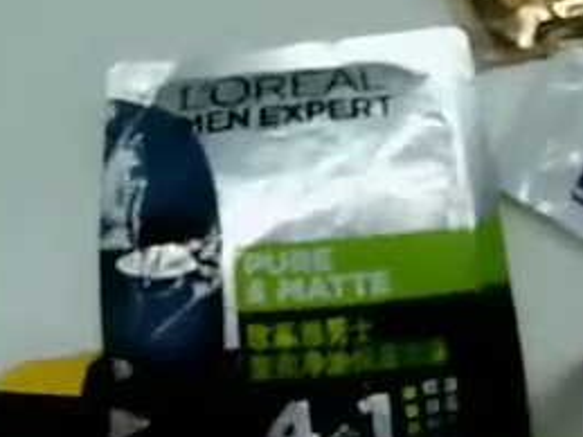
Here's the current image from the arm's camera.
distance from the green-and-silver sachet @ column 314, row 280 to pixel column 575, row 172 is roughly 8.7 cm
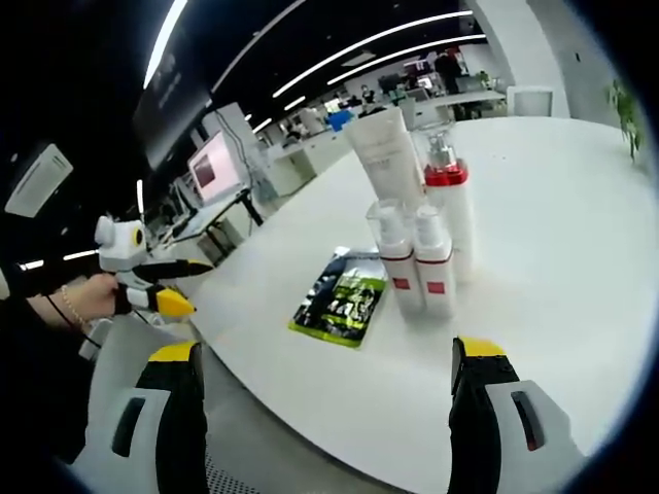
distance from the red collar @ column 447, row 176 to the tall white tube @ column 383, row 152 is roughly 6.2 cm
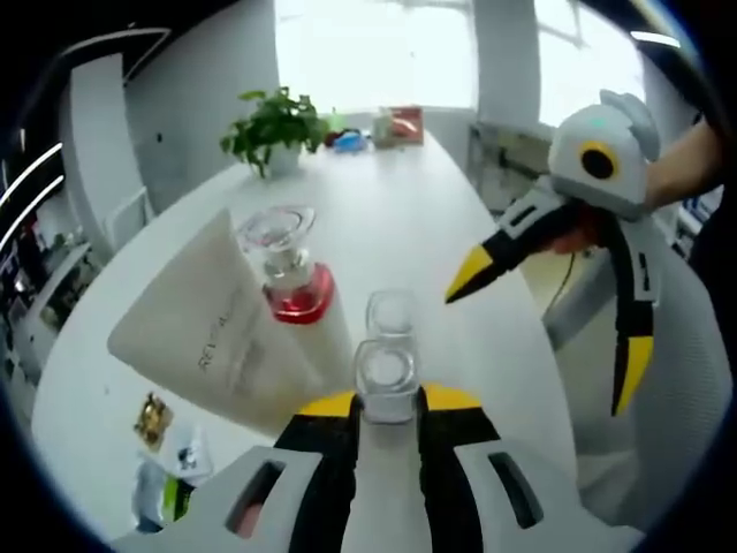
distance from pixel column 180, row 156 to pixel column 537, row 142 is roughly 376.4 cm
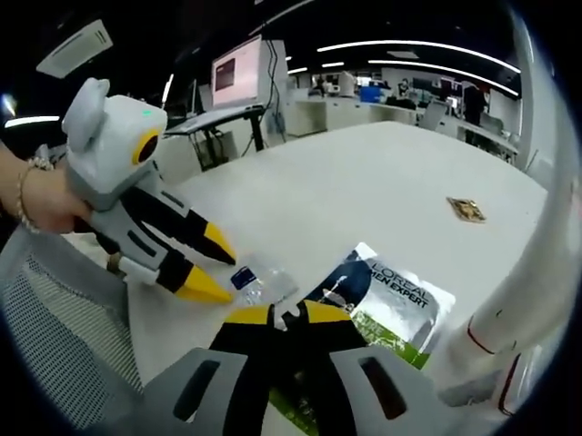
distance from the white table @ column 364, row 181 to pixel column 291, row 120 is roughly 347.0 cm
